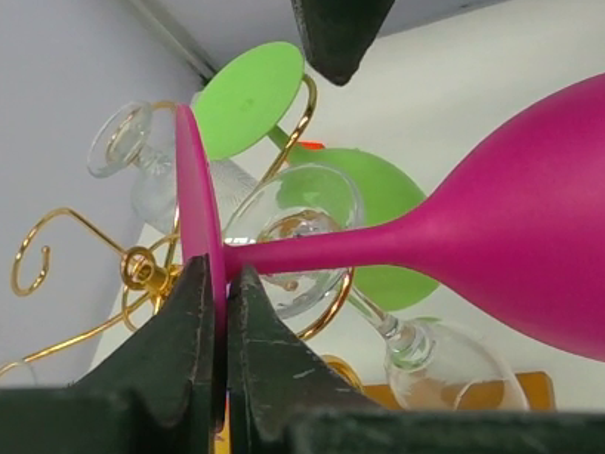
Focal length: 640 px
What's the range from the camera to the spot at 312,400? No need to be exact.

0.08 m

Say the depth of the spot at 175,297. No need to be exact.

0.12 m

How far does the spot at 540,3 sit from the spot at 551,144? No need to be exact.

0.66 m

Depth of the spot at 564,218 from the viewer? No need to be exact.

0.14 m

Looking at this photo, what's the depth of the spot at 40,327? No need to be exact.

0.78 m

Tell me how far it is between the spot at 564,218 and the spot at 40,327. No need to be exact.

0.76 m

